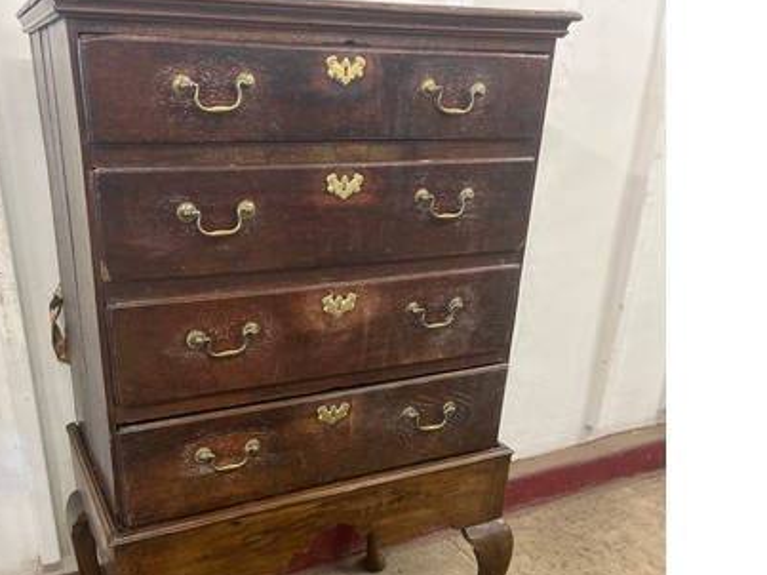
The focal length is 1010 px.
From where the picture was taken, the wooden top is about 1.71 m away.
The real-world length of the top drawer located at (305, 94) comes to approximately 0.81 m.
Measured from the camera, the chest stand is 2.11 m away.
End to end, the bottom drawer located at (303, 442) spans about 0.79 m.
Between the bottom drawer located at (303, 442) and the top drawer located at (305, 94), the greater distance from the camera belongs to the bottom drawer.
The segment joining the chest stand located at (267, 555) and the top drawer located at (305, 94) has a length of 0.93 m.
